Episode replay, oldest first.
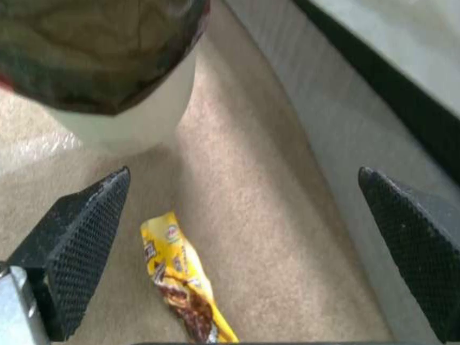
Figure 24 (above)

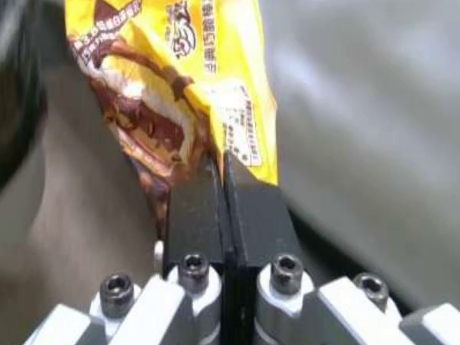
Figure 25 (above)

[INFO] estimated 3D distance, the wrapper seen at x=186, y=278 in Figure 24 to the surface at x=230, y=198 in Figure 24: 15.3 cm
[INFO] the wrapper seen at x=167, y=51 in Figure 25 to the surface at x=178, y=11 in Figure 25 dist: 1.4 cm
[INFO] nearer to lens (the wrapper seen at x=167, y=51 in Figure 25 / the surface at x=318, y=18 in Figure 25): the wrapper seen at x=167, y=51 in Figure 25
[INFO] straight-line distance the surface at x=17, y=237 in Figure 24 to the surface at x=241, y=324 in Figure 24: 37.6 cm
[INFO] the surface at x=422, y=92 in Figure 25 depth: 20.9 cm
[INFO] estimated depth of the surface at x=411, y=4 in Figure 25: 20.9 cm
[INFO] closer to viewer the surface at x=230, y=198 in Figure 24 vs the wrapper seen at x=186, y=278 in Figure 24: the wrapper seen at x=186, y=278 in Figure 24
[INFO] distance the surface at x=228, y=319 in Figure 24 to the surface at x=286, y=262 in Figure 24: 12.7 cm
